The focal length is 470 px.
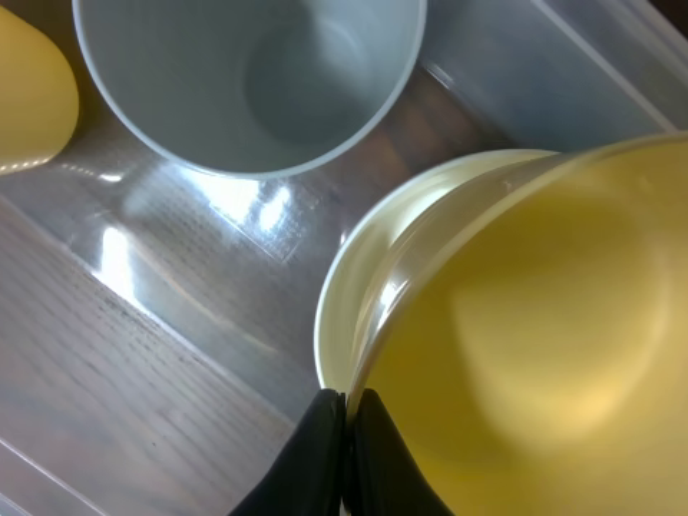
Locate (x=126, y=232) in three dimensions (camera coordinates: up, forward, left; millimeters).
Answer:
(11, 204, 95)

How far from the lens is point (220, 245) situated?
0.203 metres

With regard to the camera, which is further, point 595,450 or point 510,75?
point 510,75

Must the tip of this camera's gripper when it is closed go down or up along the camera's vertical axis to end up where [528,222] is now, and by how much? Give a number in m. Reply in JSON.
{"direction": "up", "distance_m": 0.044}

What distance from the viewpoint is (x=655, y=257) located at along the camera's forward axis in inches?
4.81

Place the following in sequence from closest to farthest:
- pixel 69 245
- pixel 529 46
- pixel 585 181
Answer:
pixel 585 181, pixel 529 46, pixel 69 245

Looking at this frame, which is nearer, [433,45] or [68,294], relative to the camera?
[433,45]

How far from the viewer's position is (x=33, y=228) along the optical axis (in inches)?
8.07

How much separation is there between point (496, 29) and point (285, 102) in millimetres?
87

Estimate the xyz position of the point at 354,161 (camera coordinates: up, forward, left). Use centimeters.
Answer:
(4.0, 19.3, -0.4)

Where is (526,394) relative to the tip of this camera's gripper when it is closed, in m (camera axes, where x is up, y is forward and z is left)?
(-0.005, 0.040, -0.054)

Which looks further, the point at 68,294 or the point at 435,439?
the point at 68,294

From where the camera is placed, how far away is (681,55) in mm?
179

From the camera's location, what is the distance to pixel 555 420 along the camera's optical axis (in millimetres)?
136

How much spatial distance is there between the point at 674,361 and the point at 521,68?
0.119 m

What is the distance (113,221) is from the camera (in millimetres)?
203

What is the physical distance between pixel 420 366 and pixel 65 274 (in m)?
0.169

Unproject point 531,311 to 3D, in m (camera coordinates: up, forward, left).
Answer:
(-0.015, 0.129, -0.052)

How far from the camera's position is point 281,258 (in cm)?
20.2

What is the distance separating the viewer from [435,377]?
0.132 m

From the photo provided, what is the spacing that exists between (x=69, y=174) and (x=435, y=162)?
156 mm

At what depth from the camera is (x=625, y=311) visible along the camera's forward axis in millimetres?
127

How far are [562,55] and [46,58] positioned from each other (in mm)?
195

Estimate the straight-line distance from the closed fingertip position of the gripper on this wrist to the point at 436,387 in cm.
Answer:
4.6

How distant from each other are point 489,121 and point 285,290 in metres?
0.111

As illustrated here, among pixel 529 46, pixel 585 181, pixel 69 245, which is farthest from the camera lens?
pixel 69 245

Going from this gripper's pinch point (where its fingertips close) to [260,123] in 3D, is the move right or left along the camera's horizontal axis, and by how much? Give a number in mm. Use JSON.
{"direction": "left", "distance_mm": 34}
